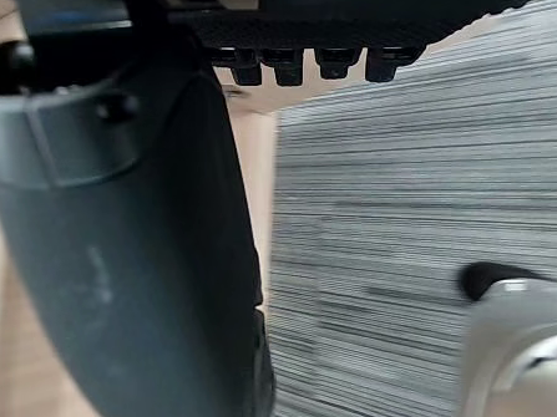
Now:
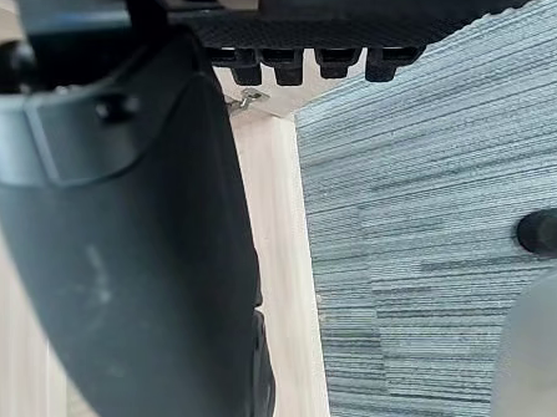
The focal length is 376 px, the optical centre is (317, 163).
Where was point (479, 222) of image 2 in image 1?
[426, 259]
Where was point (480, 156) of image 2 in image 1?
[440, 196]
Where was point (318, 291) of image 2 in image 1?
[270, 289]
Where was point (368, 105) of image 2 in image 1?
[348, 120]
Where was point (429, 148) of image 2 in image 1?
[396, 177]
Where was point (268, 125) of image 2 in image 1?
[247, 120]
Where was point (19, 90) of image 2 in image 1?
on the gripper
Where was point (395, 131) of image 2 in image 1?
[368, 152]
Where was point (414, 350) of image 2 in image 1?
[344, 364]
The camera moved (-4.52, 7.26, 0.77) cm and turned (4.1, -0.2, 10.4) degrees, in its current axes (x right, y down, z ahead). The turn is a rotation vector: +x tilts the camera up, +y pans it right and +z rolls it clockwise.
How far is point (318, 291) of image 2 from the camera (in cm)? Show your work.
Match in image 1: (270, 289)
Lens distortion: small
With the camera's turn undone = (270, 289) rotated by (-4.1, 0.2, -10.4) degrees = (297, 326)
Parallax in y = 326 - 291 = 35 px
Pixels from centre = 326 - 163 = 163 px
Depth = (focal length × move down - pixels from centre × move ahead) / parallax = (376 × 7.26 - 163 × 0.77) / 35 = (2729.76 - 125.51) / 35 = 2604.25 / 35 = 74.4 cm
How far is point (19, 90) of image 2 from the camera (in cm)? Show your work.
Match in image 1: it moves with the camera, so can't triangulate
Depth ≈ 4.4 cm
